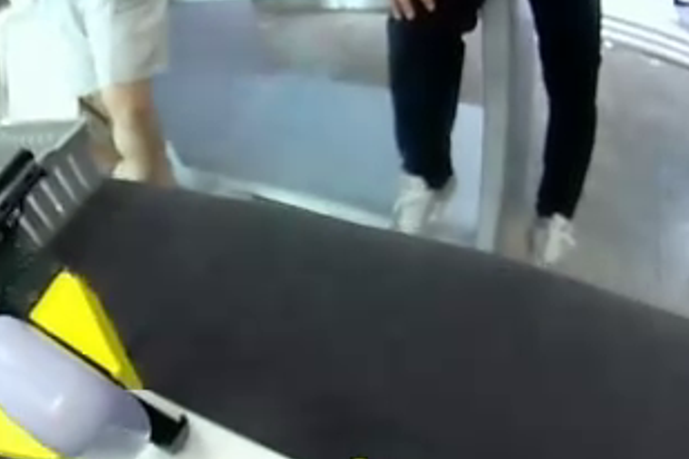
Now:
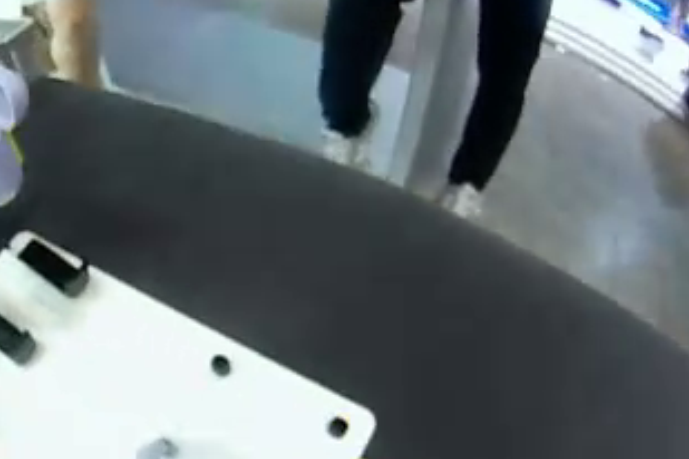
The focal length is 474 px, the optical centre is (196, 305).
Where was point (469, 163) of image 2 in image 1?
[554, 193]
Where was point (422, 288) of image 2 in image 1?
[569, 389]
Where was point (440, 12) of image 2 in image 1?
[500, 34]
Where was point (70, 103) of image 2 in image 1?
[139, 212]
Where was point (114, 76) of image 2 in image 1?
[184, 159]
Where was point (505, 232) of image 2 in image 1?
[602, 257]
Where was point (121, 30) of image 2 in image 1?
[182, 109]
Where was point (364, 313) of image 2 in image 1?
[510, 434]
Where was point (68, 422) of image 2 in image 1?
out of view
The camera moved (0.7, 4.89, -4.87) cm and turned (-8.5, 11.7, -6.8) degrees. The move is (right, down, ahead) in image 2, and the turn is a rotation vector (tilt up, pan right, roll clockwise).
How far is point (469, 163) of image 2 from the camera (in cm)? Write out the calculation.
Same point in image 1: (554, 193)
Lens distortion: too large to triangulate
Estimated depth ≈ 102.3 cm
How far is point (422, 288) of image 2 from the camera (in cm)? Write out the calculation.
Same point in image 1: (569, 389)
Lens distortion: too large to triangulate
Estimated depth ≈ 30.3 cm
